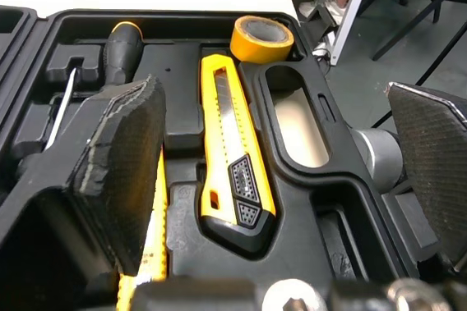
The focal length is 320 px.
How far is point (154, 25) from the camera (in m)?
0.252
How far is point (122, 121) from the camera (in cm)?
6.4
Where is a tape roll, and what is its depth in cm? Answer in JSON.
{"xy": [261, 40], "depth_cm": 24.0}
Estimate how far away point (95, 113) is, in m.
0.065
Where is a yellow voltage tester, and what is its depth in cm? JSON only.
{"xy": [238, 208], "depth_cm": 15.7}
